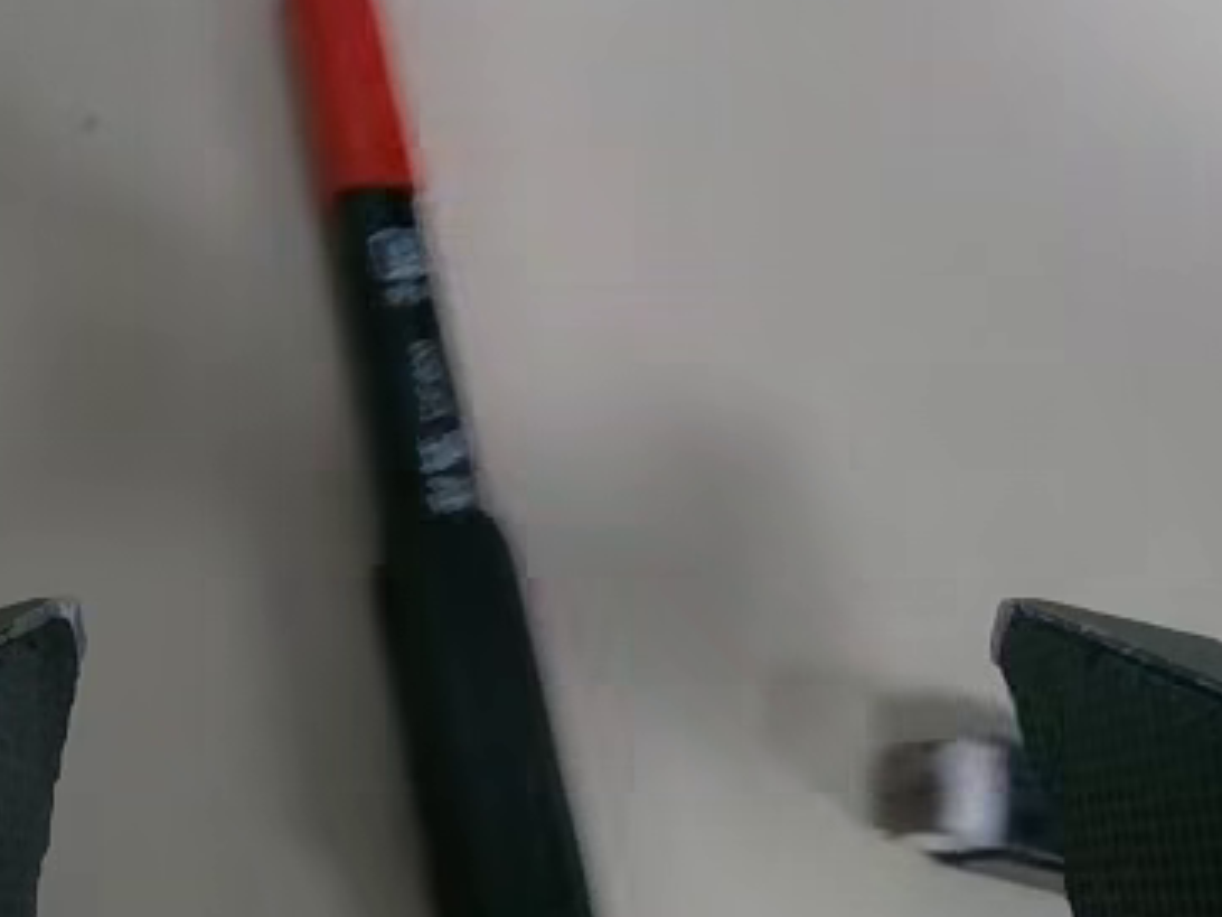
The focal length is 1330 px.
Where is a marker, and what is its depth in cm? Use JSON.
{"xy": [505, 861], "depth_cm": 12.3}
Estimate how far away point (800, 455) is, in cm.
15.5
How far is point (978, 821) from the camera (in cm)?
13.6
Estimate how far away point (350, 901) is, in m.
0.128
